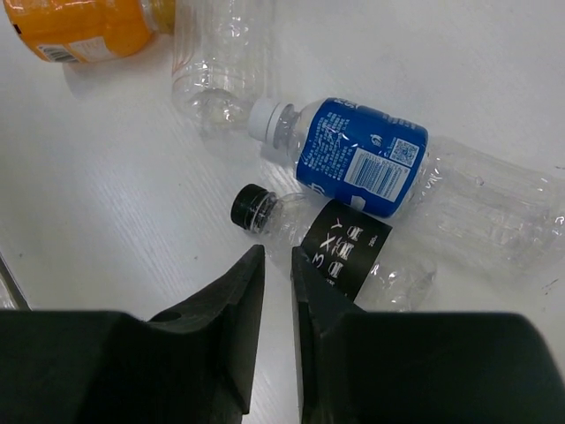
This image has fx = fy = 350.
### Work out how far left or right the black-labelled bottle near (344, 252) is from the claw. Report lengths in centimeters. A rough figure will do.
4 cm right

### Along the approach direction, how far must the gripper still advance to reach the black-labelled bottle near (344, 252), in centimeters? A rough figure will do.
3 cm

